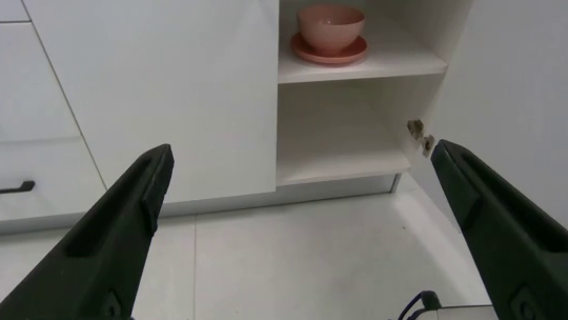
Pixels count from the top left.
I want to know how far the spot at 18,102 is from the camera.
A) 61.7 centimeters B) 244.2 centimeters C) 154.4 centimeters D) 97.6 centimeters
A

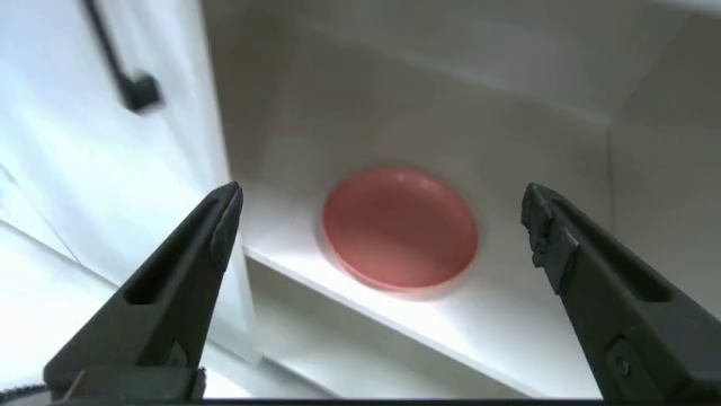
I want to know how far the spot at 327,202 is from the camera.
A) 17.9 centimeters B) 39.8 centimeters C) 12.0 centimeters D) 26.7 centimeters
B

